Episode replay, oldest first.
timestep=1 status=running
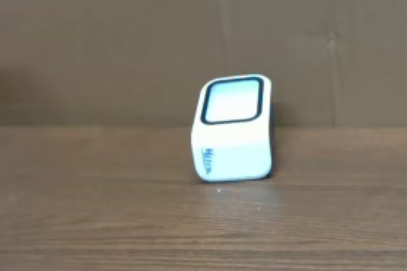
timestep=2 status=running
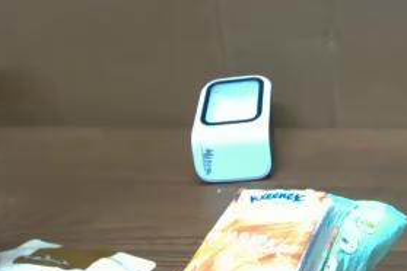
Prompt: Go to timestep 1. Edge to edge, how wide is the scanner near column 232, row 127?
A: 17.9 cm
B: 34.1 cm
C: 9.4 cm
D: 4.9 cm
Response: C

